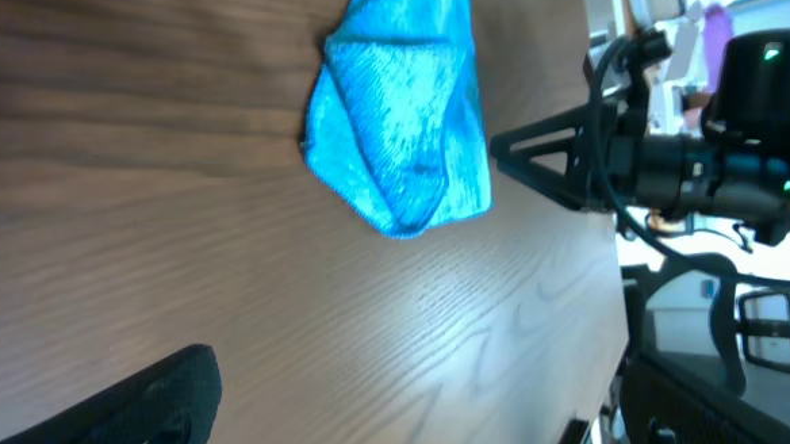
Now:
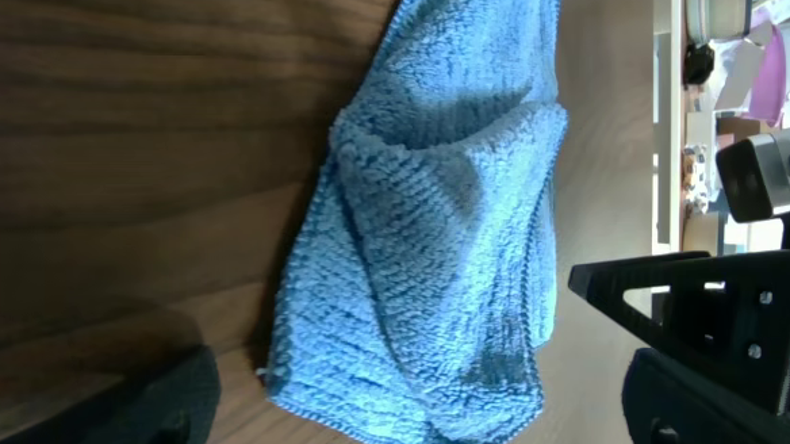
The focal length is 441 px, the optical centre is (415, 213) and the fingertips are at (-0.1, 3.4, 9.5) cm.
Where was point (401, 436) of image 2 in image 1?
[377, 216]
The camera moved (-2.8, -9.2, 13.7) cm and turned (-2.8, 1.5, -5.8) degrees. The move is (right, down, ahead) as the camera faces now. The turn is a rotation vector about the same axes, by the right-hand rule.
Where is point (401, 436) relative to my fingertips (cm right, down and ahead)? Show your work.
In image 1: (377, 216)
Lens distortion: small
Without the rotation = (377, 216) rotated by (2.8, -1.5, 5.8) degrees = (366, 190)
Disparity in y = 190 - 436 = -246 px
Pixels from centre = 190 - 213 = -23 px
Depth = (focal length · move down - pixels from centre · move ahead) / disparity = (441 · (-9.2) - (-23) · 13.7) / (-246) = (-4057.2 - (-315.1)) / (-246) = -3742.1 / (-246) = 15.2 cm
Right of the camera = (x - centre x) · depth / focal length = (401 - 415) · 15.2 / 441 = -0.5 cm
Down from the camera = (y - centre y) · depth / focal length = (436 - 213) · 15.2 / 441 = 7.7 cm
Offset = (right, down, depth) - fingertips = (-0.5, 7.7, 15.2) - (-0.1, 3.4, 9.5) = (-0.4, 4.3, 5.7) cm
Between the fingers? no
